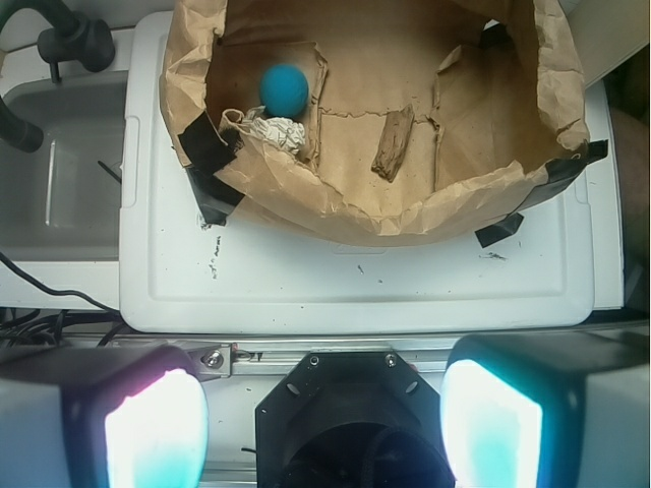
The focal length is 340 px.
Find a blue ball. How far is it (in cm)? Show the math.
Pixel: (283, 85)
Edges: (260, 90), (307, 90)
Size in pixels = 307 − 260 = 47 px
True size ≈ 3.9 cm
Distance from the camera = focal length × true size / size in pixels = 340 × 3.9 / 47 = 28.2 cm
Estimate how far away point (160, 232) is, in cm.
28.8
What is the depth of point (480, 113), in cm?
28.7
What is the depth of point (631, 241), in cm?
27.9
